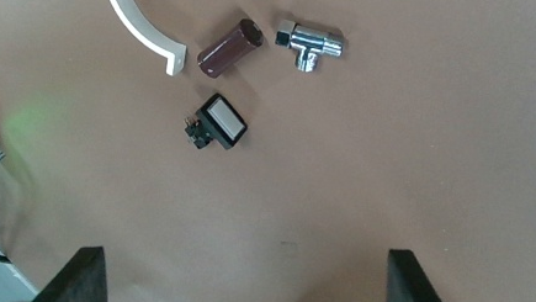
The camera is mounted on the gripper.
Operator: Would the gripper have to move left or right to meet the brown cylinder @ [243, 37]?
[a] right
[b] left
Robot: [b]
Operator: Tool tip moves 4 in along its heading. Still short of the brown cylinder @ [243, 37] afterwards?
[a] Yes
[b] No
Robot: [a]
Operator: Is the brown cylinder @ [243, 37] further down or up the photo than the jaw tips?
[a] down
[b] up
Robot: [b]
